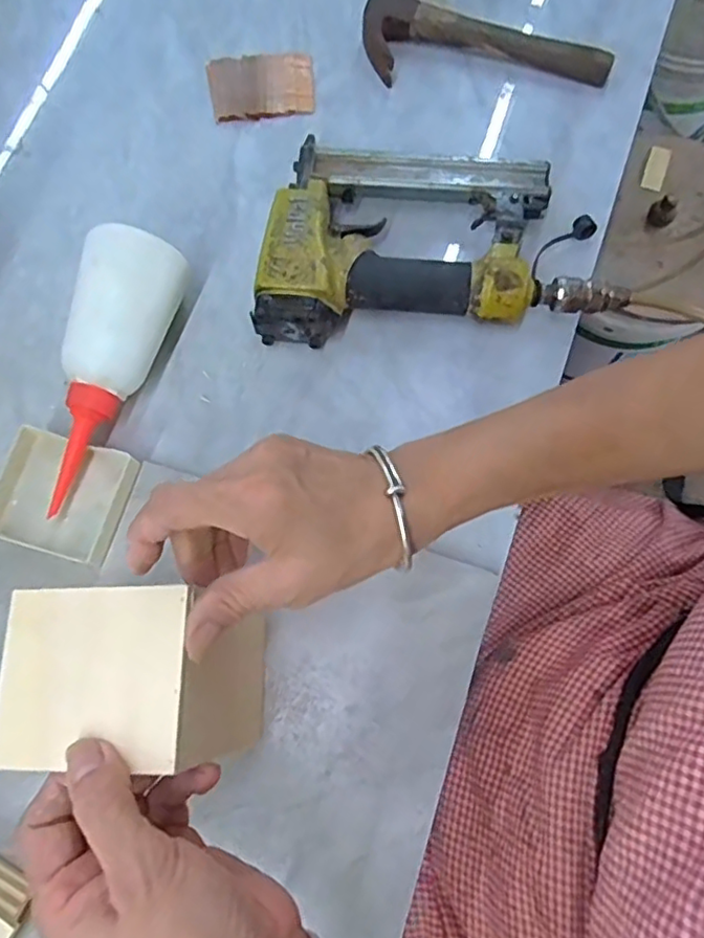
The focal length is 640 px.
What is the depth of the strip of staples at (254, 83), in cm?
49.3
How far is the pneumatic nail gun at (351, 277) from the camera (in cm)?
42.5
